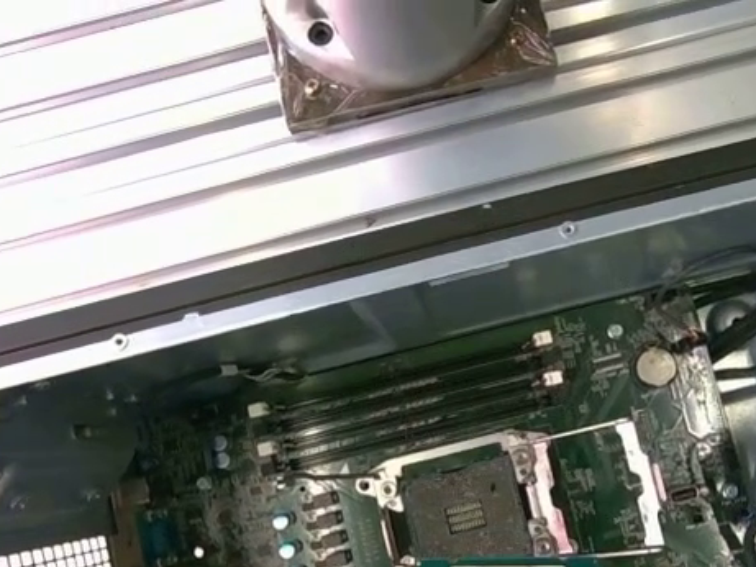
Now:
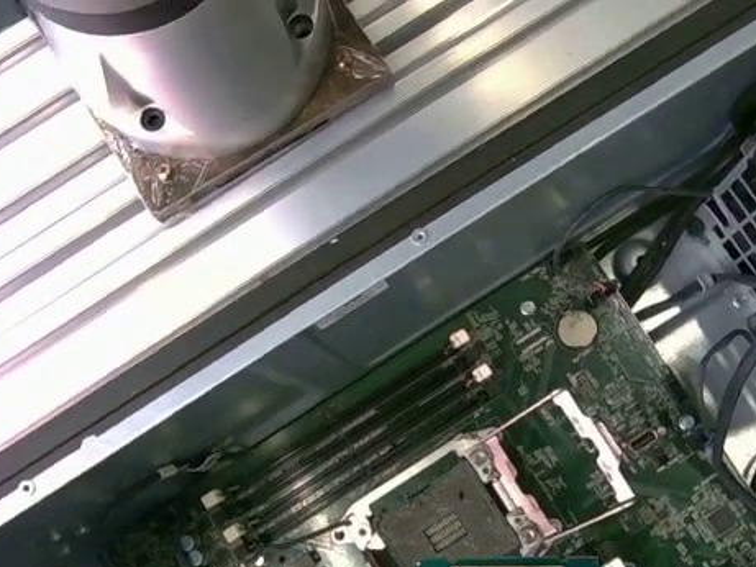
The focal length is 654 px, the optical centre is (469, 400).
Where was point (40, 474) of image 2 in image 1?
[135, 332]
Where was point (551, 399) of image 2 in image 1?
[614, 425]
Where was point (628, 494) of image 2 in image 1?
[658, 540]
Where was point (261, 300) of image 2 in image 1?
[398, 239]
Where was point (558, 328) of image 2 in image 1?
[637, 360]
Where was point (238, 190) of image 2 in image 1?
[372, 128]
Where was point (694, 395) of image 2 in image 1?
[746, 468]
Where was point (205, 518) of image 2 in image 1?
[242, 426]
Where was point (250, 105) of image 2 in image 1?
[413, 50]
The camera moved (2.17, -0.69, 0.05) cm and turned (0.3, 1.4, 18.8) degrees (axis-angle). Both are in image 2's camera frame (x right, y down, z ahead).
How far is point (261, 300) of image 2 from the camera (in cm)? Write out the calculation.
Same point in image 1: (398, 239)
Lens distortion: small
With the camera's turn undone = (398, 239) rotated by (-0.3, -1.4, -18.8) degrees = (334, 276)
Disparity in x = 334 - 261 = 73 px
Pixels from centre = 334 - 469 = -135 px
Depth = (focal length · move right - pixels from centre · move ahead) / disparity = (654 · 2.17 - (-135) · 0.05) / 73 = (1419.18 - (-6.75)) / 73 = 1425.93 / 73 = 19.5 cm
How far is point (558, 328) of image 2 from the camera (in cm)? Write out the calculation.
Same point in image 1: (637, 360)
Lens distortion: small
With the camera's turn undone = (637, 360) rotated by (-0.3, -1.4, -18.8) degrees = (599, 314)
Disparity in x = 599 - 558 = 41 px
Pixels from centre = 599 - 469 = 130 px
Depth = (focal length · move right - pixels from centre · move ahead) / disparity = (654 · 2.17 - 130 · 0.05) / 41 = (1419.18 - 6.5) / 41 = 1412.68 / 41 = 34.5 cm
